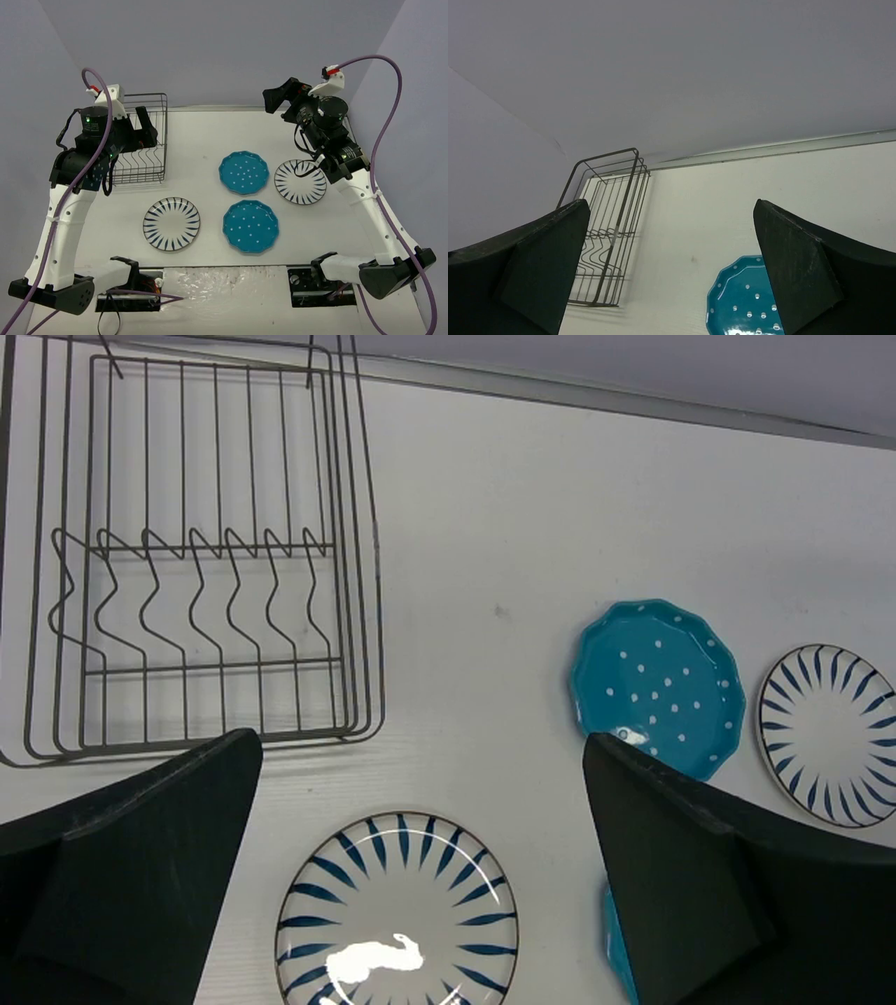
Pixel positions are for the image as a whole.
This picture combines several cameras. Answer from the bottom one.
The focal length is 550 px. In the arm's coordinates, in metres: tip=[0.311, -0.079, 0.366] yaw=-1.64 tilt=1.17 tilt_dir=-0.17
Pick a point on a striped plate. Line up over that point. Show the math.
Striped plate: pixel (400, 914)
Spot straight below the gripper: (341, 803)
Offset right in the picture ~ 0.053 m
Offset up in the picture ~ -0.092 m
Picture right, in the arm's axes = (cos(yaw), sin(yaw)) = (cos(-1.64), sin(-1.64)) = (-0.069, -0.998)
Picture up, in the arm's axes = (-sin(yaw), cos(yaw)) = (0.998, -0.069)
Move = offset right * picture right + offset up * picture up = 0.053 * (-0.069, -0.998) + (-0.092) * (0.998, -0.069) = (-0.095, -0.047) m
New position = tip + move = (0.311, -0.079) + (-0.095, -0.047) = (0.216, -0.126) m
Distance to move = sqrt((-0.095)**2 + (-0.047)**2) = 0.106 m
Lined up already (within 0.02 m)? 0.106 >= 0.02, so no
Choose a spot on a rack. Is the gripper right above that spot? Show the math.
Rack: pixel (198, 572)
Spot straight below the gripper: (341, 803)
Offset right in the picture ~ -0.140 m
Offset up in the picture ~ 0.199 m
Picture right, in the arm's axes = (cos(yaw), sin(yaw)) = (cos(-1.64), sin(-1.64)) = (-0.069, -0.998)
Picture up, in the arm's axes = (-sin(yaw), cos(yaw)) = (0.998, -0.069)
Move = offset right * picture right + offset up * picture up = -0.140 * (-0.069, -0.998) + 0.199 * (0.998, -0.069) = (0.208, 0.126) m
New position = tip + move = (0.311, -0.079) + (0.208, 0.126) = (0.519, 0.047) m
Distance to move = sqrt(0.208**2 + 0.126**2) = 0.243 m
Lined up (within 0.02 m)? 0.243 >= 0.02, so no
